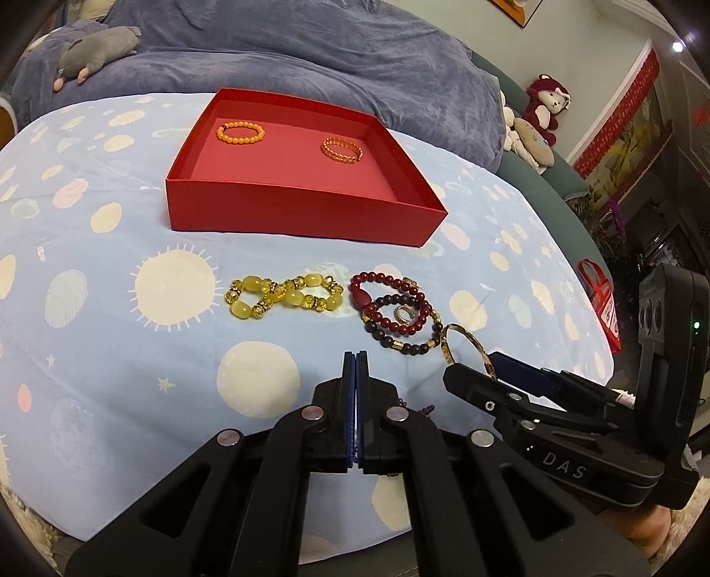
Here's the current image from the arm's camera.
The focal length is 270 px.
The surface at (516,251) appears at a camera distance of 39.3 centimeters.
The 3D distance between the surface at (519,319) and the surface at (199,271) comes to 33.2 centimeters.
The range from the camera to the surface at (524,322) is 28.6 centimeters.
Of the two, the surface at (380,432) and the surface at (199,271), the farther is the surface at (199,271).
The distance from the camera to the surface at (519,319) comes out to 28.5 centimeters.
